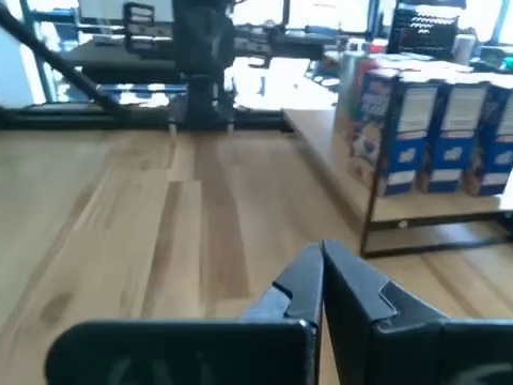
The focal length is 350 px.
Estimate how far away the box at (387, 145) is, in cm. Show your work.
Actual size ≈ 12.5 cm
Edges: (379, 193), (401, 72)
Size in the image = √((401 − 379)² + (193 − 72)²) = 123 px
Distance = focal length × actual size ÷ size in the image = 350 × 12.5 ÷ 123 = 35.6 cm
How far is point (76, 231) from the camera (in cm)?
35.8
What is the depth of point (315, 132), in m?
0.563
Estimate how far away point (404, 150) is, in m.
0.355
